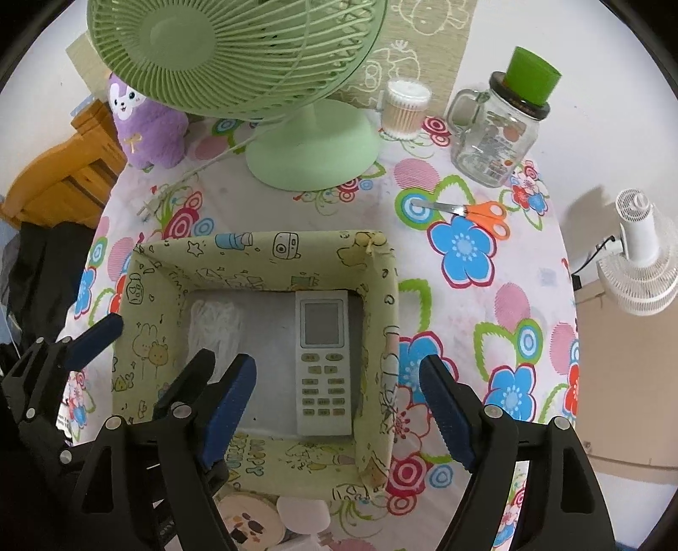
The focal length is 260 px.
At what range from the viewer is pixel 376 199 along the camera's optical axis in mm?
274

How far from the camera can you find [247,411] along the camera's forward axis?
0.210 meters

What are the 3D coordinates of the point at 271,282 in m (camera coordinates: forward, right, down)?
(0.204, -0.052, -0.006)

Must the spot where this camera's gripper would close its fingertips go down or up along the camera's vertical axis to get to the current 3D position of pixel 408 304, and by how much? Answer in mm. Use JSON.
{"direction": "up", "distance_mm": 23}

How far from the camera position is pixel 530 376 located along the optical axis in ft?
0.705

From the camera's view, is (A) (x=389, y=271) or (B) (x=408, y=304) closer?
(A) (x=389, y=271)

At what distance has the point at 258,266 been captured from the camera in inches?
7.00

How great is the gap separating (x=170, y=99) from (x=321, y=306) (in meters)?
0.208

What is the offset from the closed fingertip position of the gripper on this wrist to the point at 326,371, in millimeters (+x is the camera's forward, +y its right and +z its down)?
(69, -10, 27)

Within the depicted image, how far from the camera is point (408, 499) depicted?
186 mm

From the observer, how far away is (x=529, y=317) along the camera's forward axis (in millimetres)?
233

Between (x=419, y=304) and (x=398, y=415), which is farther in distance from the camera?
(x=419, y=304)

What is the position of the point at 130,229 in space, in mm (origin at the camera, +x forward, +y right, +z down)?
(277, -292, -86)

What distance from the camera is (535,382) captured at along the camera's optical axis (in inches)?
8.36

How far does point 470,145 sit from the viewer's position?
243mm

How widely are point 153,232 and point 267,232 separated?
0.767 ft

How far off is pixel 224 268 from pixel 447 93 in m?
0.383

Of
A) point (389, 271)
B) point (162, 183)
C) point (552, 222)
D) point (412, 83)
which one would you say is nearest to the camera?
point (389, 271)

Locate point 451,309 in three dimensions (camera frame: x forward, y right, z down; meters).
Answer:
(0.238, 0.112, 0.019)

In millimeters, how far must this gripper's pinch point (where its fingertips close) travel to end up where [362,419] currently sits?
74

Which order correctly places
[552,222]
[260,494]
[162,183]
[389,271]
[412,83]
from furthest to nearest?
[162,183] > [552,222] > [412,83] > [260,494] > [389,271]

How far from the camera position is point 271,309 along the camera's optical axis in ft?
0.771

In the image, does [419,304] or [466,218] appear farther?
[466,218]

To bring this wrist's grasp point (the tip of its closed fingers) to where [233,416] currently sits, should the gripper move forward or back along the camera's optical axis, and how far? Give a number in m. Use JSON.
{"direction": "back", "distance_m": 0.043}

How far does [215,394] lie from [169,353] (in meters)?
0.156

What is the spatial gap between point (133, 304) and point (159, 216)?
0.606 ft

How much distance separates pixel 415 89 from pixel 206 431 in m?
0.362
